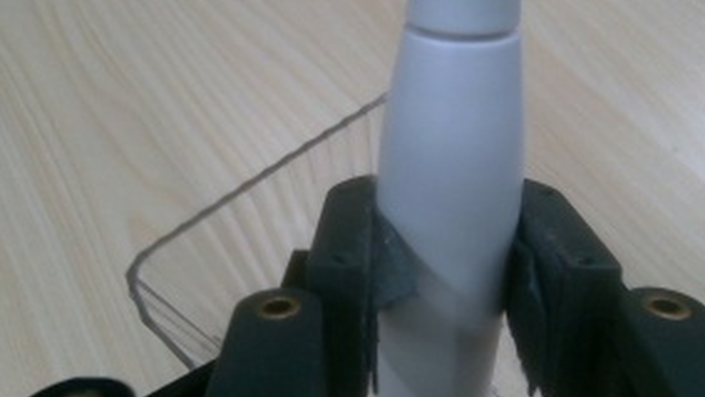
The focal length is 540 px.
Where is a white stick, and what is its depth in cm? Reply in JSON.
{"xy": [450, 165], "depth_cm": 8.1}
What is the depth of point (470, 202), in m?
0.08
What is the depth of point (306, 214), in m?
0.25
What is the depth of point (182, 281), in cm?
23.3
